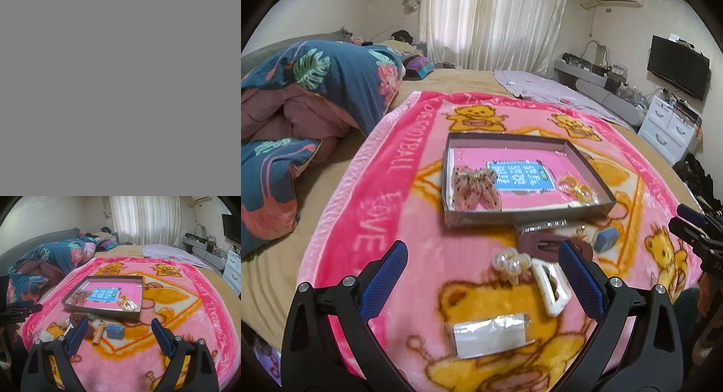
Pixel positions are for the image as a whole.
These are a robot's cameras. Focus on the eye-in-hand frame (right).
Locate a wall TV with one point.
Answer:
(678, 66)

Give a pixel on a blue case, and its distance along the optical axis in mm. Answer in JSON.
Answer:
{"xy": [606, 238], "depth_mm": 224}

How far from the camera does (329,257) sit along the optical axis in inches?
7.29

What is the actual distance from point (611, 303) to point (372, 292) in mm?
99

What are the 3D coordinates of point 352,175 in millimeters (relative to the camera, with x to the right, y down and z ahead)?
(-260, -34, 308)

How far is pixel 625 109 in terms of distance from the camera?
1.335 metres

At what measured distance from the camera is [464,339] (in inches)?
5.25

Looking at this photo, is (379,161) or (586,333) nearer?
(586,333)

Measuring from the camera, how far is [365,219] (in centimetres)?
24.8

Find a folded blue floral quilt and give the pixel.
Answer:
(302, 105)

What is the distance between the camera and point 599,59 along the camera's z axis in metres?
2.066

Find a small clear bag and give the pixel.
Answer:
(490, 335)

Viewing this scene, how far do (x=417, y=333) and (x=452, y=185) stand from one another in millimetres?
236

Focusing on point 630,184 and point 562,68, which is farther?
point 562,68

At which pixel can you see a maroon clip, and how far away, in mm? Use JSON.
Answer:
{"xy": [545, 246], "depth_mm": 213}

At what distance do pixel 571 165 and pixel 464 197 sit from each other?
0.288 metres

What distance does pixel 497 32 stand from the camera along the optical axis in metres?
1.885

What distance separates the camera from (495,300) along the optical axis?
184 mm

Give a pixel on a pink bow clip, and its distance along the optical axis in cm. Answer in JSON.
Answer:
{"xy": [475, 188], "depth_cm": 27.2}

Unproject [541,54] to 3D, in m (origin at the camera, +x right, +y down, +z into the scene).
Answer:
(0.929, -2.119, 2.179)

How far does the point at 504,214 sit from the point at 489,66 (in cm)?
273.5

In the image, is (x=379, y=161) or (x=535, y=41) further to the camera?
(x=535, y=41)

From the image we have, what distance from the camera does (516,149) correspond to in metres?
0.432
